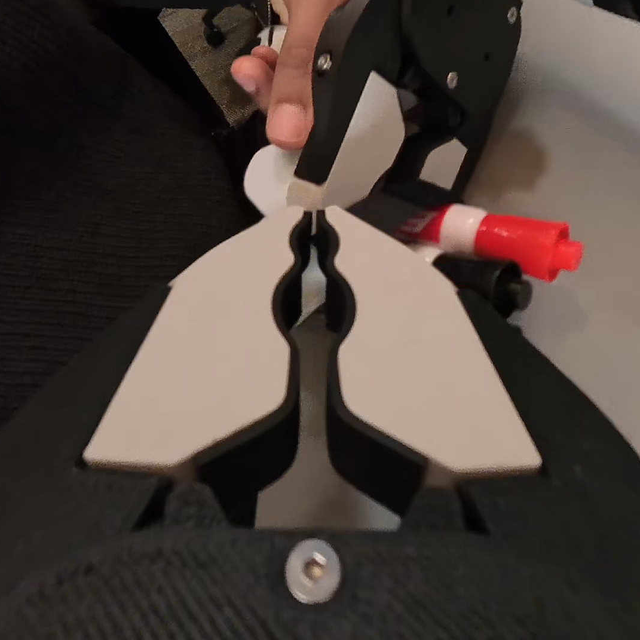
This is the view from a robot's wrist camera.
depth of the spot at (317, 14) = 16cm
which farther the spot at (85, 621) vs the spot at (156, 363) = The spot at (156, 363)
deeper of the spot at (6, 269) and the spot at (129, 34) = The spot at (129, 34)
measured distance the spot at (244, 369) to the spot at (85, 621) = 4cm
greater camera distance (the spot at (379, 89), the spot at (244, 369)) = The spot at (379, 89)
